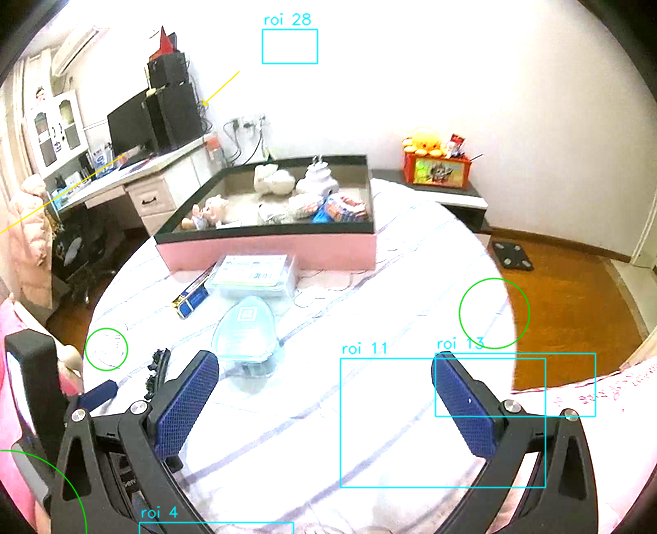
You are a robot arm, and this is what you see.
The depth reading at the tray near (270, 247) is 262 mm.
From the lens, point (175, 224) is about 316 mm away.
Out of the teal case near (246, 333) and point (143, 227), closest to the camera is the teal case near (246, 333).
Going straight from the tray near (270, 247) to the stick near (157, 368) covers 170 mm.
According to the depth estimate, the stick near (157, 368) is 190 mm from the camera.
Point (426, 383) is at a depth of 171 mm.
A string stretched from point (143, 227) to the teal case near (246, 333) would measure 2405 mm.
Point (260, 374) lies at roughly 192 mm from the camera.
